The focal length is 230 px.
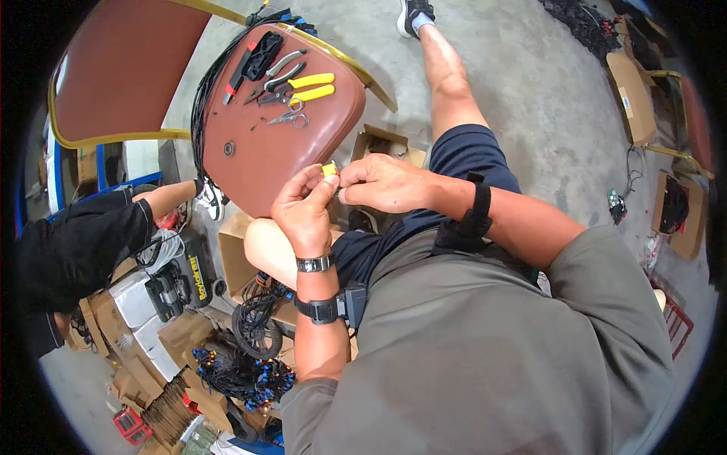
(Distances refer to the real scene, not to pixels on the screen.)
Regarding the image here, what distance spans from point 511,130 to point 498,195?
662 millimetres

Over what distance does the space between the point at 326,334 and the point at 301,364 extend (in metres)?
0.082

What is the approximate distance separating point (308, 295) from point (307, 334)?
6.5 centimetres

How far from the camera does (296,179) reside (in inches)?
11.45

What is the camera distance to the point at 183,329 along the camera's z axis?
122.6 cm

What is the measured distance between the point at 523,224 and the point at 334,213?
2.621 ft

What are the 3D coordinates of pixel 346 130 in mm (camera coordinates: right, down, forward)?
(-42, -181, 390)

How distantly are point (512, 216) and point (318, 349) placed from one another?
12.58 inches

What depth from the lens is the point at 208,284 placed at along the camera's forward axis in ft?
3.840

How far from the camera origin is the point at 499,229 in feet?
0.824

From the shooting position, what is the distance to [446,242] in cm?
32.2

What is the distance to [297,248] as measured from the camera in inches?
11.59

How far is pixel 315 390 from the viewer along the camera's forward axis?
0.859 ft

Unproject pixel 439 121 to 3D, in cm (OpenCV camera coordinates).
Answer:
(15.9, -24.9, 47.1)

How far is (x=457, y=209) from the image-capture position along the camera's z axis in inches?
10.26

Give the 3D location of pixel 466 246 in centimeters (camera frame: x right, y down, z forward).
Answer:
(14.1, 2.2, 31.8)

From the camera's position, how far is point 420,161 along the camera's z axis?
673 millimetres
